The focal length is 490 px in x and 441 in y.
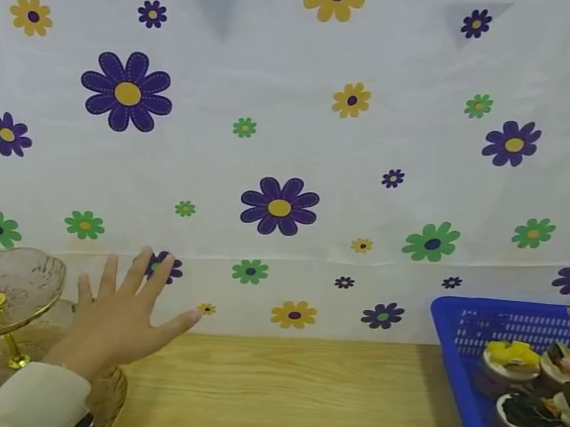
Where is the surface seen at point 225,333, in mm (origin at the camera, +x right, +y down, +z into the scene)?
(-95, 212, 756)

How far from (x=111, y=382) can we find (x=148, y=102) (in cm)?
41.5

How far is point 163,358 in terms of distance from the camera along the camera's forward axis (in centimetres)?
69.3

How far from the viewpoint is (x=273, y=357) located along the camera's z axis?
2.382ft

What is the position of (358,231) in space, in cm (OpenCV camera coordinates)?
(9.3, 2.7, 64.9)

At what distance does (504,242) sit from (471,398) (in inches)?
9.34

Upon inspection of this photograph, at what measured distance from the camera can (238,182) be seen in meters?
0.604

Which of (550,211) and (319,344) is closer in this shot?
(550,211)

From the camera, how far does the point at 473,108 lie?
22.74 inches

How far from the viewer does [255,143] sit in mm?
575

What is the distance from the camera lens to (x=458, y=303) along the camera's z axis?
72.4 centimetres

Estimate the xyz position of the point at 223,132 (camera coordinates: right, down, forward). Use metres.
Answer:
(-0.071, -0.102, 0.564)

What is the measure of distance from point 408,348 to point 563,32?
48.9 centimetres

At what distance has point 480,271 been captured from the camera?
70.9cm

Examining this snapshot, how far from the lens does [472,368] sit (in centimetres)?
70.0

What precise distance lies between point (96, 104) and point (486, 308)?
61.7cm

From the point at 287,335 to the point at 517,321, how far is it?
13.12 inches

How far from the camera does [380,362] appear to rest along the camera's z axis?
73.7 cm

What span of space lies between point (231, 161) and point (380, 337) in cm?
40.2
